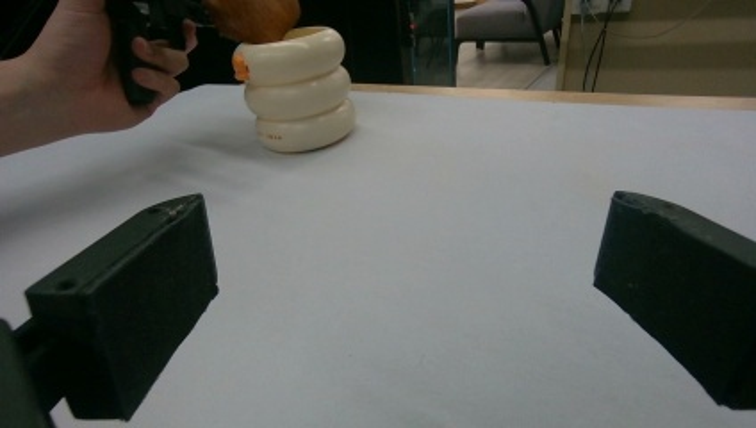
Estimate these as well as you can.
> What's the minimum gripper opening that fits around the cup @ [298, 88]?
~9.8 centimetres
